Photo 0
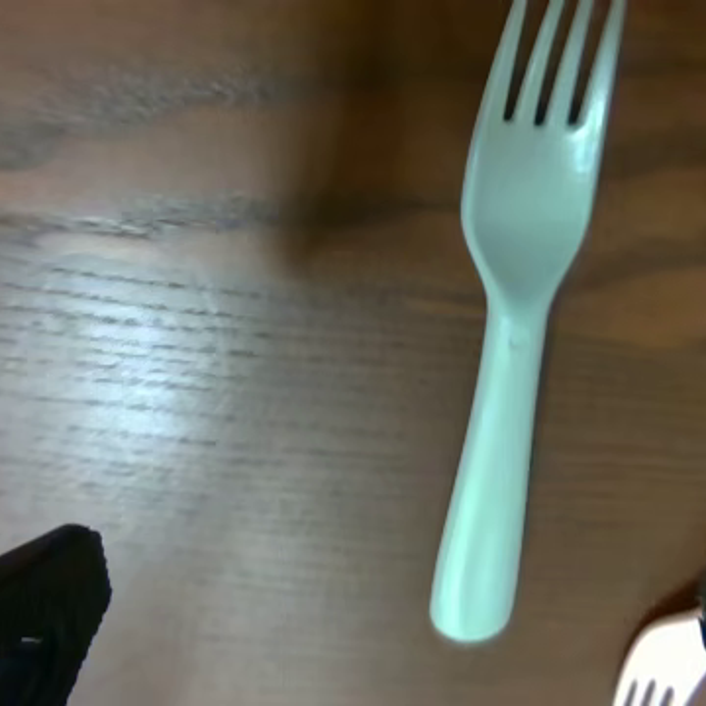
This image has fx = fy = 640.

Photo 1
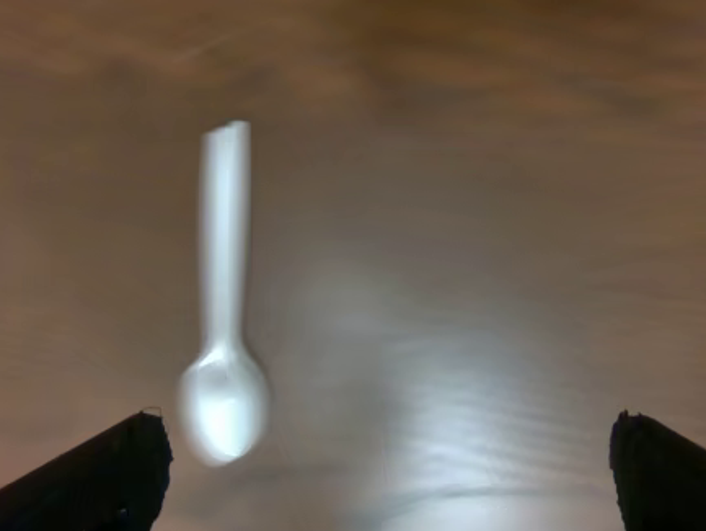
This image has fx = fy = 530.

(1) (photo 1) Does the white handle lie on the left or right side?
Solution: Left
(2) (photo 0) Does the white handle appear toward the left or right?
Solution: Right
